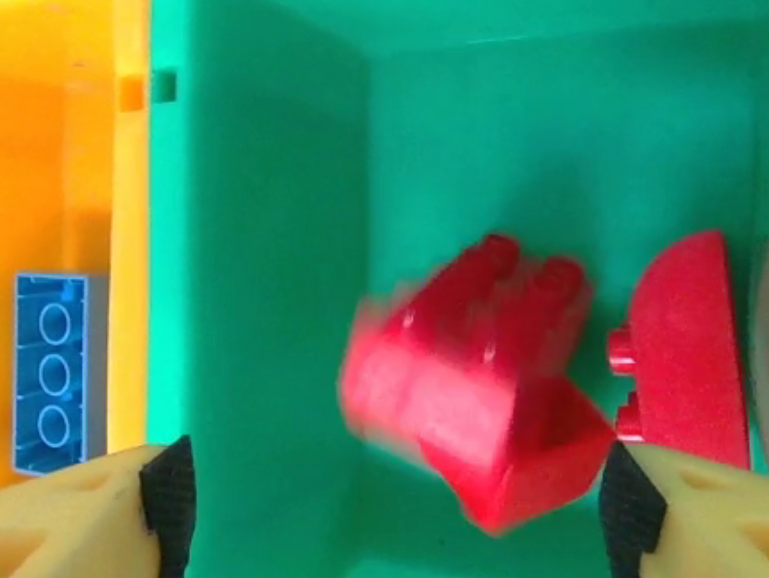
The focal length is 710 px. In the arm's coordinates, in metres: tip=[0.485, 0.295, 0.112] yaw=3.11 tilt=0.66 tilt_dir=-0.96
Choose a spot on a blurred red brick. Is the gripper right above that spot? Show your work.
Blurred red brick: at (473, 394)
Spot straight below the gripper: (486, 418)
Gap right in the picture ≈ -0.002 m
Gap up in the picture ≈ 0.005 m
Picture right, in the arm's axes = (cos(yaw), sin(yaw)) = (cos(3.11), sin(3.11)) = (-1.000, 0.032)
Picture up, in the arm's axes = (-sin(yaw), cos(yaw)) = (-0.032, -1.000)
Move = gap right · picture right + gap up · picture up = -0.002 · (-1.000, 0.032) + 0.005 · (-0.032, -1.000) = (0.002, -0.005) m
New position = tip + move = (0.485, 0.295) + (0.002, -0.005) = (0.487, 0.290) m
Distance to move = √(0.002² + (-0.005)²) = 0.005 m
Lined up (within 0.02 m)? 0.005 < 0.02, so yes
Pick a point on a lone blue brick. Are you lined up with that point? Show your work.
Lone blue brick: at (49, 373)
Spot straight below the gripper: (486, 418)
Gap right in the picture ≈ -0.154 m
Gap up in the picture ≈ -0.006 m, ignoring height (the point only appears above the landing spot because of the viewpoint)
Picture right, in the arm's axes = (cos(yaw), sin(yaw)) = (cos(3.11), sin(3.11)) = (-1.000, 0.032)
Picture up, in the arm's axes = (-sin(yaw), cos(yaw)) = (-0.032, -1.000)
Move = gap right · picture right + gap up · picture up = -0.154 · (-1.000, 0.032) + (-0.006) · (-0.032, -1.000) = (0.154, 0.001) m
New position = tip + move = (0.485, 0.295) + (0.154, 0.001) = (0.639, 0.296) m
Distance to move = √(0.154² + 0.001²) = 0.154 m
Lined up (within 0.02 m)? 0.154 ≥ 0.02, so no
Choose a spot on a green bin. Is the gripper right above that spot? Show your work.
Green bin: at (267, 135)
Spot straight below the gripper: (486, 418)
Gap right in the picture ≈ -0.050 m
Gap up in the picture ≈ 0.057 m
Picture right, in the arm's axes = (cos(yaw), sin(yaw)) = (cos(3.11), sin(3.11)) = (-1.000, 0.032)
Picture up, in the arm's axes = (-sin(yaw), cos(yaw)) = (-0.032, -1.000)
Move = gap right · picture right + gap up · picture up = -0.050 · (-1.000, 0.032) + 0.057 · (-0.032, -1.000) = (0.048, -0.059) m
New position = tip + move = (0.485, 0.295) + (0.048, -0.059) = (0.533, 0.236) m
Distance to move = √(0.048² + (-0.059)²) = 0.076 m
Lined up (within 0.02 m)? 0.076 ≥ 0.02, so no
